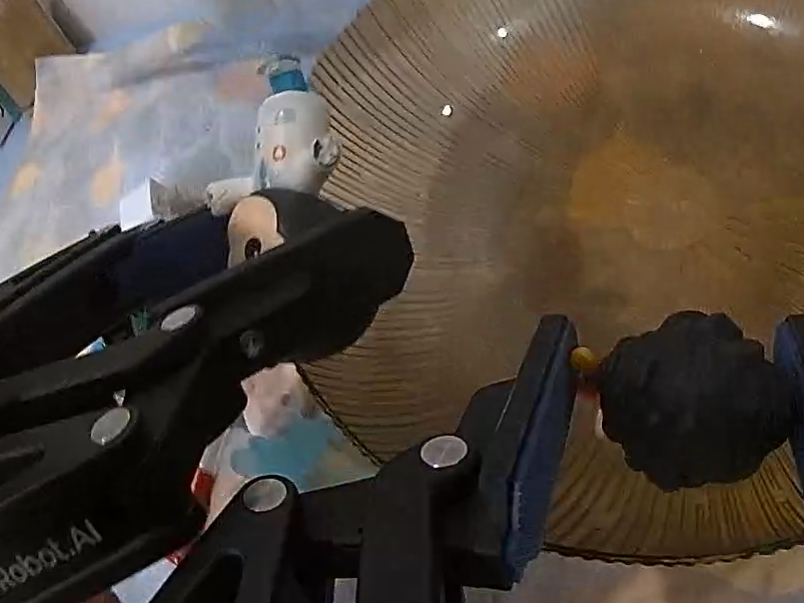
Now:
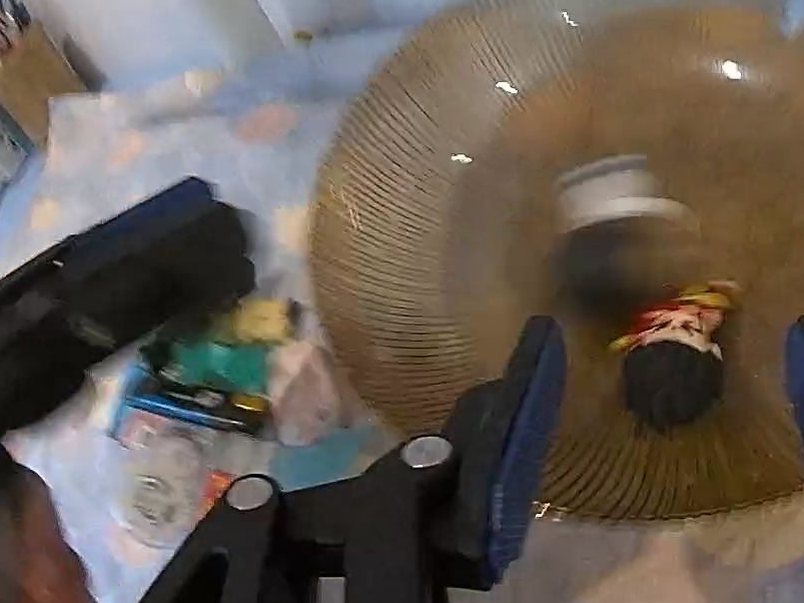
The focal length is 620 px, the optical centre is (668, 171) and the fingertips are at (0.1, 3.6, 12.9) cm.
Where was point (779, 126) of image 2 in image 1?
out of view
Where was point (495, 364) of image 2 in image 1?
[478, 348]
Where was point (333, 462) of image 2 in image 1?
[299, 457]
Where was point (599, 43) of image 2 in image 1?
out of view
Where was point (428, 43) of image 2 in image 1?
out of view
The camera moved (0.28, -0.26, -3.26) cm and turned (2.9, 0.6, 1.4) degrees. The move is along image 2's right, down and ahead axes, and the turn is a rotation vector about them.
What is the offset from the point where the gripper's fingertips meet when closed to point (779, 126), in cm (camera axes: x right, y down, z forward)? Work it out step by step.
Match in image 1: out of view, so can't triangulate
Depth by eye ~ 29.6 cm
Right of the camera = (x - centre x) * depth / focal length = (779 - 668) * 29.6 / 620 = 5.3 cm
Down from the camera = (y - centre y) * depth / focal length = (126 - 171) * 29.6 / 620 = -2.1 cm
Offset = (right, down, depth) - fingertips = (5.3, -2.1, 29.6) - (0.1, 3.6, 12.9) = (5.2, -5.7, 16.7) cm
Between the fingers? no
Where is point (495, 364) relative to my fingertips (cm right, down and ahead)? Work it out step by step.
Match in image 1: (478, 348)
Lens distortion: large, but it mostly cancels out here
Without the rotation = (478, 348) rotated by (-2.9, -0.6, -1.4) degrees = (473, 388)
Disparity in y = 388 - 364 = 24 px
Pixels from centre = 388 - 171 = 217 px
Depth = (focal length * move down - pixels from centre * move ahead) / disparity = (620 * (-0.26) - 217 * (-3.26)) / 24 = (-161.2 - (-707.42)) / 24 = 546.22 / 24 = 22.8 cm
Right of the camera ~ -6.8 cm
Down from the camera ~ 7.6 cm
Offset = (right, down, depth) - fingertips = (-6.8, 7.6, 22.8) - (0.1, 3.6, 12.9) = (-6.9, 4.0, 9.9) cm
Between the fingers? no
